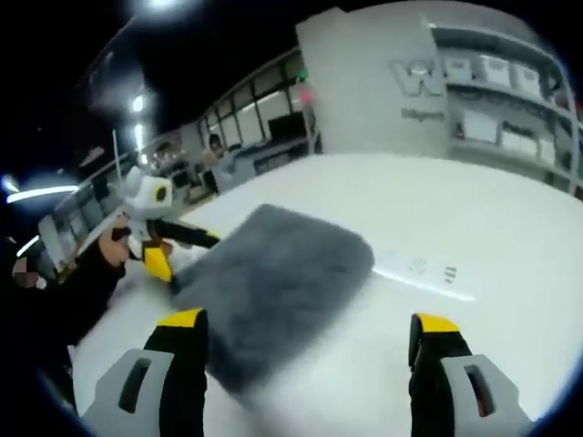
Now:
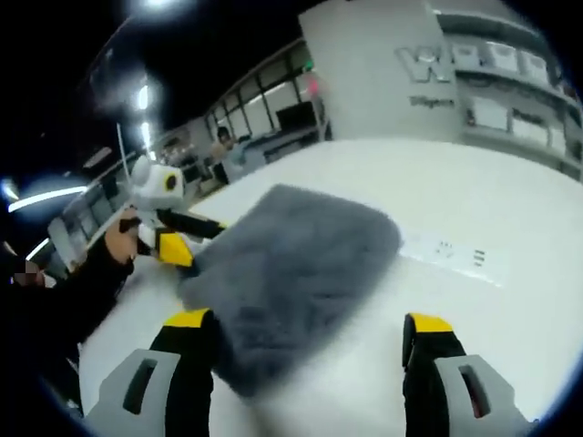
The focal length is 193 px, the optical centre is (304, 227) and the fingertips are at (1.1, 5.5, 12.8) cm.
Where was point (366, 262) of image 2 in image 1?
[339, 279]
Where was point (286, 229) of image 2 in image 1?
[272, 247]
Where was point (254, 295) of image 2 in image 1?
[243, 304]
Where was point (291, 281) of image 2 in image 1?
[275, 294]
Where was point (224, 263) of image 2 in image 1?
[215, 275]
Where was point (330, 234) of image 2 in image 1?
[310, 252]
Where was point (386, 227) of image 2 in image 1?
[359, 247]
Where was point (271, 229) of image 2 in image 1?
[258, 246]
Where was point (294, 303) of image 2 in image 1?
[276, 313]
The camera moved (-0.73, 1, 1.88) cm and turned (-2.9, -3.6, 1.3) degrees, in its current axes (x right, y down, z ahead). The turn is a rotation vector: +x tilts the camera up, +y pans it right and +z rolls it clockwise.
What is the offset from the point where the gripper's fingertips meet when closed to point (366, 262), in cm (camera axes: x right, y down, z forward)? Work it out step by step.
Match in image 1: (339, 279)
Lens distortion: too large to triangulate
Depth by eye ≈ 15.1 cm
Right of the camera ≈ 5.1 cm
Down from the camera ≈ 2.9 cm
Offset = (right, down, depth) - fingertips = (5.1, 2.9, 15.1) - (1.1, 5.5, 12.8) = (4.0, -2.6, 2.3) cm
If I closed now, would that point be between the fingertips? no
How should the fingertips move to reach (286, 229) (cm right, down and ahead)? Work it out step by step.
Match in image 1: (272, 247)
Lens distortion: small
Corrected for the turn = (272, 247) rotated by (2.9, 3.6, -1.3) degrees = (285, 238)
Shift in y = 238 - 229 = 9 px, too small to triangulate
Depth by eye ≈ 18.7 cm
Right of the camera = (x - centre x) * depth / focal length = (286 - 304) * 18.7 / 193 = -1.7 cm
Down from the camera = (y - centre y) * depth / focal length = (229 - 227) * 18.7 / 193 = 0.2 cm
Offset = (right, down, depth) - fingertips = (-1.7, 0.2, 18.7) - (1.1, 5.5, 12.8) = (-2.8, -5.3, 5.9) cm
If I closed now, would that point be between the fingertips? no
